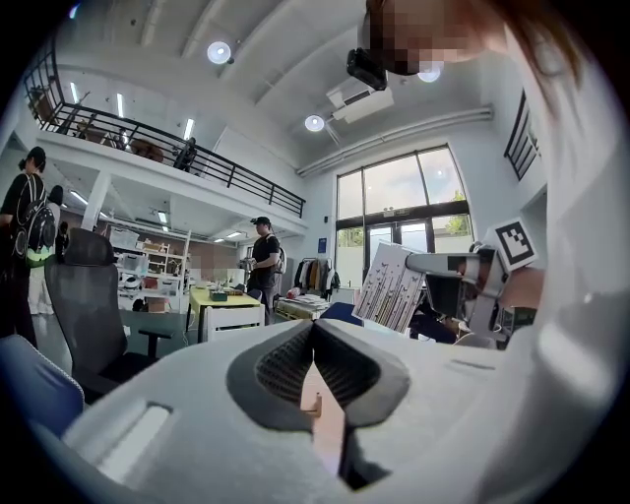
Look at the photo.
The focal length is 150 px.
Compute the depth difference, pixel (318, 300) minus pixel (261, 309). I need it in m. 2.31 m
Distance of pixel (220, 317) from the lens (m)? 0.71 m
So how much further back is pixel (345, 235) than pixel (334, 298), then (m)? 0.77 m
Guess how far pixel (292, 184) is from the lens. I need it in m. 5.01 m
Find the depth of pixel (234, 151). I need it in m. 3.43 m
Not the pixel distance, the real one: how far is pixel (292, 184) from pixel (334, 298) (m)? 4.01 m
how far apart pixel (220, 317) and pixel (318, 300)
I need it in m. 2.70 m
